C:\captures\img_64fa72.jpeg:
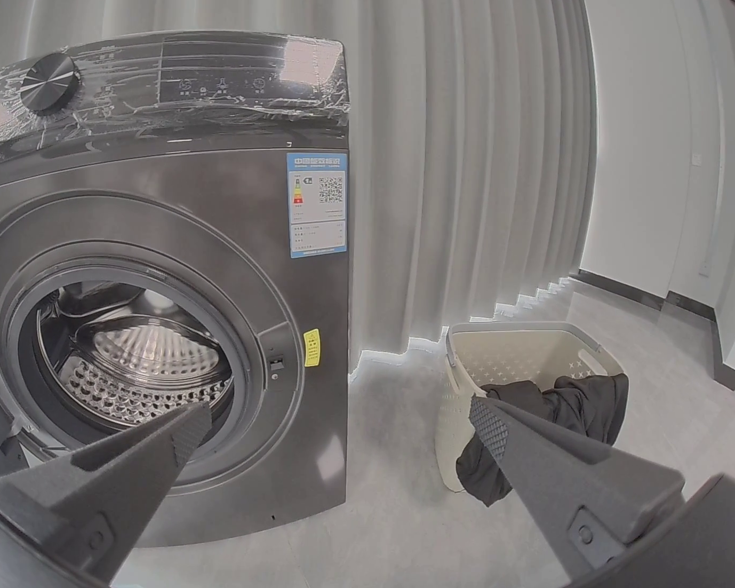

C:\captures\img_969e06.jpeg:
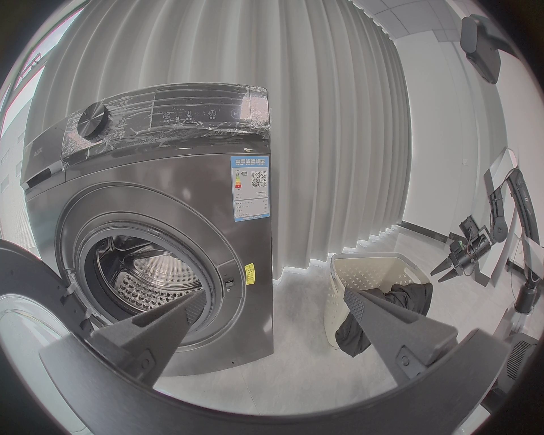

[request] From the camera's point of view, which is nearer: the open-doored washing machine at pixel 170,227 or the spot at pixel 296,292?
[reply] the open-doored washing machine at pixel 170,227
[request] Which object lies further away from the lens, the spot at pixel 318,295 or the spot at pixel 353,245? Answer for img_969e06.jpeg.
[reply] the spot at pixel 353,245
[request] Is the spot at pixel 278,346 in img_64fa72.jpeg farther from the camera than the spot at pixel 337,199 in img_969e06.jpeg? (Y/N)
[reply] N
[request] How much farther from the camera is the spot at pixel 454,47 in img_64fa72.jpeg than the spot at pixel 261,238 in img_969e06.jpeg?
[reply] 17.1 in
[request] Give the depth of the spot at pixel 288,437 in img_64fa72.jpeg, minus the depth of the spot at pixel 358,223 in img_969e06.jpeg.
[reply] -30.4 in
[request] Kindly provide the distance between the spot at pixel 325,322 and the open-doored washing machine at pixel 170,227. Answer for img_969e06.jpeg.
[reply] 28.2 in
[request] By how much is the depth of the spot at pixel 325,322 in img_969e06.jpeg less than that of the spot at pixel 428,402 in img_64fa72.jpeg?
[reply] 12.9 in
